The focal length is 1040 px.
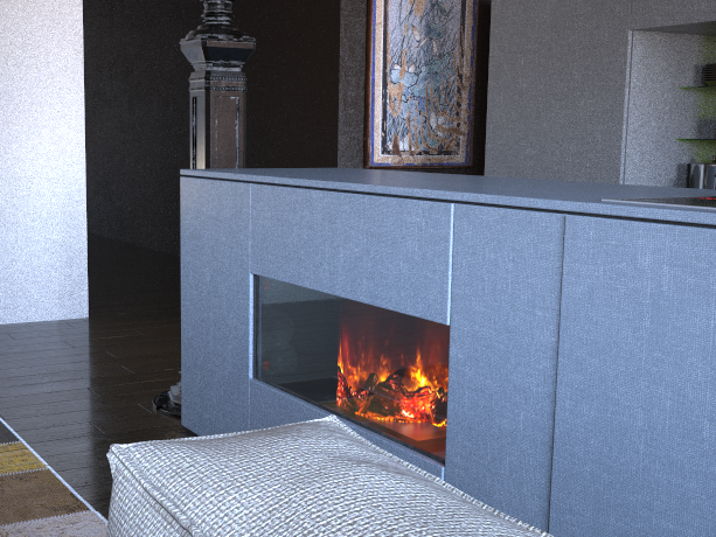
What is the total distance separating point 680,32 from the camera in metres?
4.79

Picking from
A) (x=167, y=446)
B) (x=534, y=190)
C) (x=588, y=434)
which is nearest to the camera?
(x=167, y=446)

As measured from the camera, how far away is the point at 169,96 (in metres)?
8.02

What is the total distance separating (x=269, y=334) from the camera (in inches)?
110

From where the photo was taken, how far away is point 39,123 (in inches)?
198

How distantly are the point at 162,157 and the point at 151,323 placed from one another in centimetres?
331

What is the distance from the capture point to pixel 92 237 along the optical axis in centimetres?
939

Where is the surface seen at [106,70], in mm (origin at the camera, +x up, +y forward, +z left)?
(1779, 9203, 2254)

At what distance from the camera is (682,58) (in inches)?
193

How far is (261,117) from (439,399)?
4833 mm

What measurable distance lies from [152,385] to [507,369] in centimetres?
220

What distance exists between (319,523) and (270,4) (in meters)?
6.12

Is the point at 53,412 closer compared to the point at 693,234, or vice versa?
the point at 693,234

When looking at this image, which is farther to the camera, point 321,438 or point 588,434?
point 588,434

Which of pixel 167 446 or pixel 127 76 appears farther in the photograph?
pixel 127 76

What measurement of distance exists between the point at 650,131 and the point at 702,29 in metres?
0.48

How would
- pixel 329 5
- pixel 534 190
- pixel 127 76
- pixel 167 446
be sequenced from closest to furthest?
pixel 167 446
pixel 534 190
pixel 329 5
pixel 127 76

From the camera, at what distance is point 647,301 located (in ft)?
5.51

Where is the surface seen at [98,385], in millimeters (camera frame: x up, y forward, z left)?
(-446, 3860, 984)

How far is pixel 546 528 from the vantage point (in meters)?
1.90

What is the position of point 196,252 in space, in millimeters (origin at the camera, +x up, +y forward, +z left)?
(48, 3139, 492)

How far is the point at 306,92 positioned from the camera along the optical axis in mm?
6267

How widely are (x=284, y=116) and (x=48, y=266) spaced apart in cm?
199
